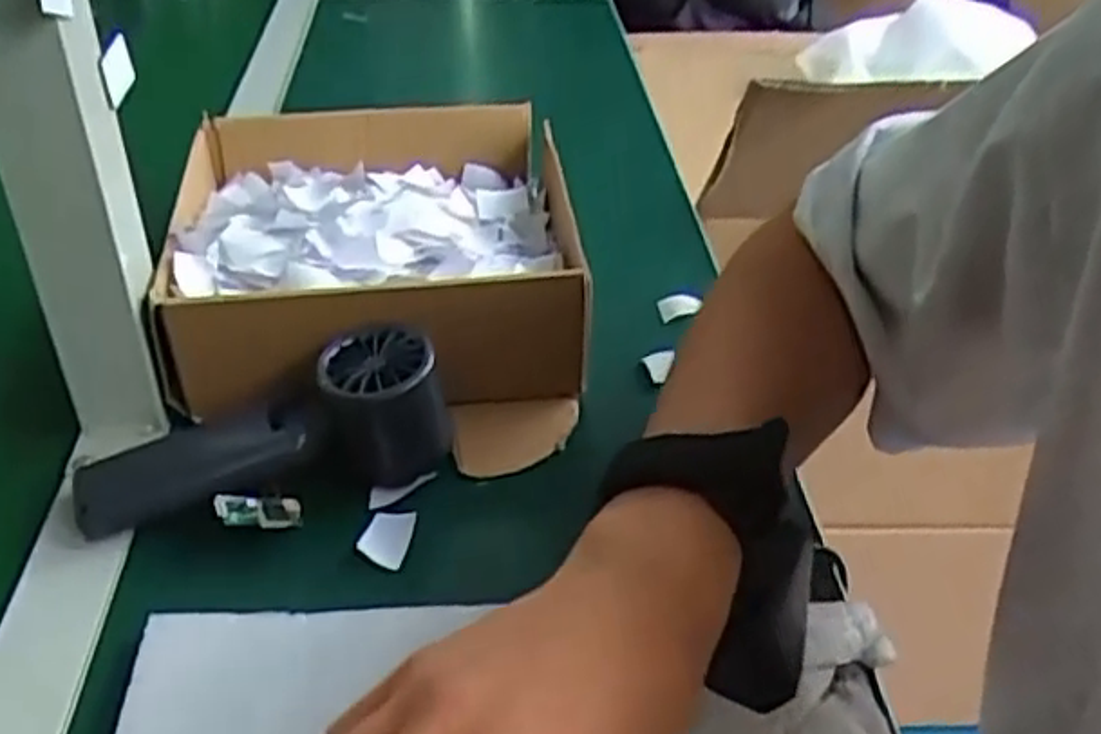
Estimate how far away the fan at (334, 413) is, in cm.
46.1
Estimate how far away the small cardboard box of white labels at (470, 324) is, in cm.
57.6
